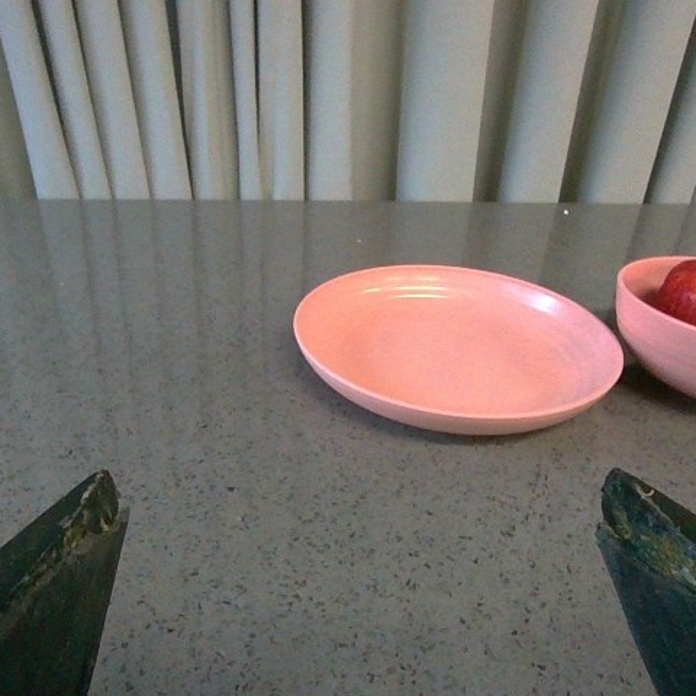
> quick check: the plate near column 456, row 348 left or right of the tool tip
right
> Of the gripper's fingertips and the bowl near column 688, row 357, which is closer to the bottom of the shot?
The gripper's fingertips
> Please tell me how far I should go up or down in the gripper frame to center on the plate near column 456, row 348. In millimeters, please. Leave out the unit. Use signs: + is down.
115
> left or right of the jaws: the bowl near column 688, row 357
right
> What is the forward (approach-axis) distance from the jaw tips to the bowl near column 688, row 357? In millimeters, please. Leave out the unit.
180
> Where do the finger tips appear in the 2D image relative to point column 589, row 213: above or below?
Below
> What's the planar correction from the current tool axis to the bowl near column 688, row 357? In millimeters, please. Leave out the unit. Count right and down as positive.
(194, 80)
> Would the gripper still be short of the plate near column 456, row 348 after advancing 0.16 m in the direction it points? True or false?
True
